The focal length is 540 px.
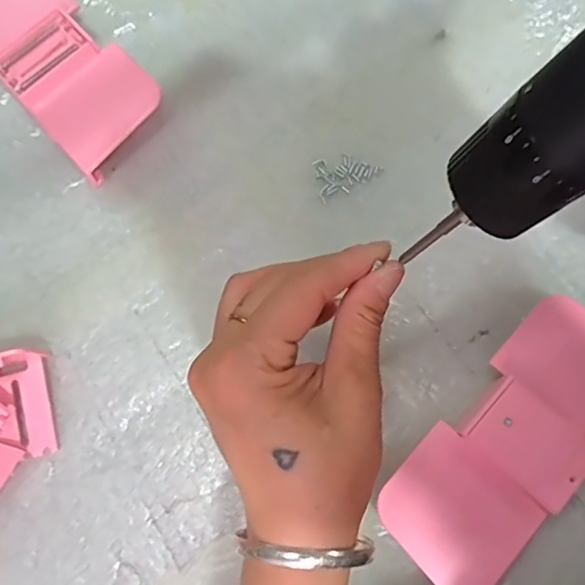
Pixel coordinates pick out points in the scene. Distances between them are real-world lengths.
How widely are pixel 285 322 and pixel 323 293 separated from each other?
0.019 metres

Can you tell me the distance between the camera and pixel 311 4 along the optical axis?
406 millimetres

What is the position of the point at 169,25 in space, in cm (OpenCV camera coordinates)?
(-8.6, -19.0, 40.9)

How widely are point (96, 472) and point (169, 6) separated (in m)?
0.325

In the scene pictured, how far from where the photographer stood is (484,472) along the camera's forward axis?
265 millimetres

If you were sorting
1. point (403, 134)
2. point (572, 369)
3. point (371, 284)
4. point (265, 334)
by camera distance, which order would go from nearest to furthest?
point (265, 334)
point (371, 284)
point (572, 369)
point (403, 134)

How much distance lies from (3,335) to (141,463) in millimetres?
119

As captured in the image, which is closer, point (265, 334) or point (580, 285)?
point (265, 334)

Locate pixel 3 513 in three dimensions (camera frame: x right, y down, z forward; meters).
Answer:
(-0.158, 0.123, 0.313)

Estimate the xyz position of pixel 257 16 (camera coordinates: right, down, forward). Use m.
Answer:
(-0.023, -0.198, 0.405)

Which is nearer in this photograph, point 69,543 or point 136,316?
point 69,543

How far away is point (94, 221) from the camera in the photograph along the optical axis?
0.366m

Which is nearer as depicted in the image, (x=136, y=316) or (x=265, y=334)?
(x=265, y=334)

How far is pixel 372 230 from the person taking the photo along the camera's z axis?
33.6 centimetres

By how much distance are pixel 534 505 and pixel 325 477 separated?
14.1cm

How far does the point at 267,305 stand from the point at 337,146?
0.650 feet

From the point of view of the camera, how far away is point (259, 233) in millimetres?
347

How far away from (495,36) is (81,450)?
37.4 centimetres

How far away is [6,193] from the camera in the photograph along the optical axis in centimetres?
37.9

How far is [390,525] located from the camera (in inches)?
10.31

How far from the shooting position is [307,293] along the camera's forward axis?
197 mm

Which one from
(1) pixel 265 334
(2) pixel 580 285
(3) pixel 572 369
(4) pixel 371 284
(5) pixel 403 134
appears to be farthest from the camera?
(5) pixel 403 134

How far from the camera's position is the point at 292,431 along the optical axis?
18.3cm
